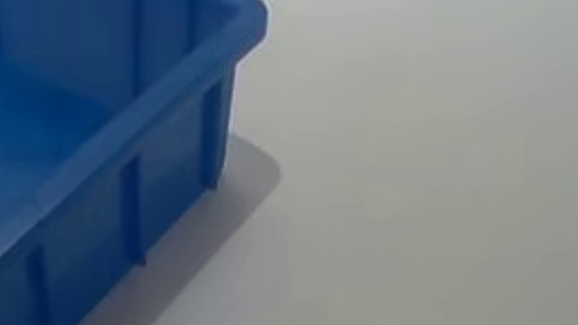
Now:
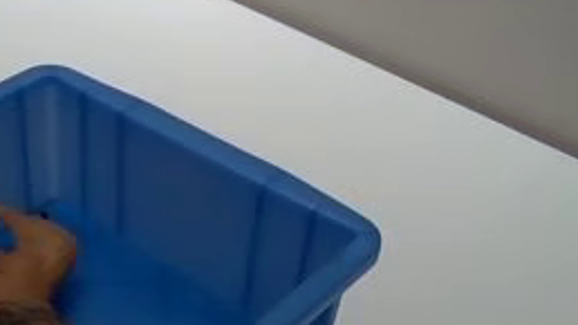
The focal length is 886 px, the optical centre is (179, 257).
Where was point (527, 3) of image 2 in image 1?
out of view
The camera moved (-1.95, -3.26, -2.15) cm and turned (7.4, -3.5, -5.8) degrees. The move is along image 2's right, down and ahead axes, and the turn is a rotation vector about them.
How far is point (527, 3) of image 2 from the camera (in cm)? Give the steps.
Same point in image 1: out of view, so can't triangulate
Estimated depth ≈ 49.1 cm
